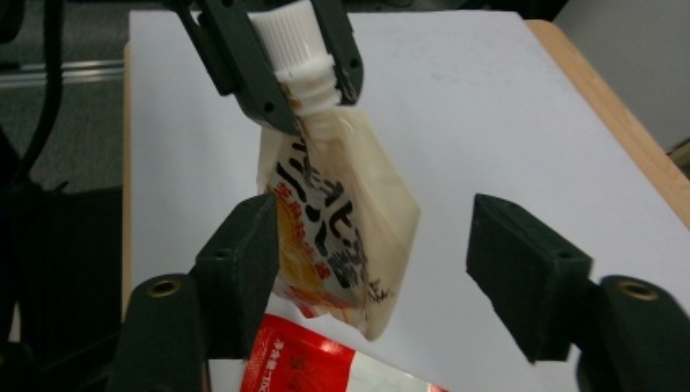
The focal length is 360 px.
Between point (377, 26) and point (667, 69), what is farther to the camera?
point (667, 69)

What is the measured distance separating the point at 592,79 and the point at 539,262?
0.542 m

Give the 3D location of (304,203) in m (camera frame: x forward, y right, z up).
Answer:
(0.131, -0.015, -0.003)

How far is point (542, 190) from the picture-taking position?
0.346 meters

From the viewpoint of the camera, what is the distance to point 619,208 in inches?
13.77

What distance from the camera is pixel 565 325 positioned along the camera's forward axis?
7.1 cm

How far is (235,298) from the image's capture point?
0.219 feet

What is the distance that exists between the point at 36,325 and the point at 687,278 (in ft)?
1.882

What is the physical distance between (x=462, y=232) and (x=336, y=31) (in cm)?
24.4

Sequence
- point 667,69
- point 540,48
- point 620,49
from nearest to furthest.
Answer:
point 540,48 → point 667,69 → point 620,49

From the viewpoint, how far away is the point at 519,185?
0.345 metres

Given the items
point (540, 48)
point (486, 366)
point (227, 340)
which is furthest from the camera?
point (540, 48)

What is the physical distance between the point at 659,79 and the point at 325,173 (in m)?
1.566

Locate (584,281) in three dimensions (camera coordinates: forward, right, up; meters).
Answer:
(0.068, 0.046, -0.017)

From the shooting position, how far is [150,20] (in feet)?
1.247

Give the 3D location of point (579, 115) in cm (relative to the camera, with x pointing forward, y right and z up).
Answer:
(41.3, 27.5, 9.5)

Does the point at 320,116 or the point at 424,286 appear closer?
the point at 320,116

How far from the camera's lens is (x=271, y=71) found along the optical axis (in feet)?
0.315

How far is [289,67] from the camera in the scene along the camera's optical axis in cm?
9.7

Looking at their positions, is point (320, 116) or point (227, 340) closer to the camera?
point (227, 340)

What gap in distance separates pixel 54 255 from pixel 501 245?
1.319 ft

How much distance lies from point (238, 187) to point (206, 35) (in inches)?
8.20

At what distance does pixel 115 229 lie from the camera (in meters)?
0.363
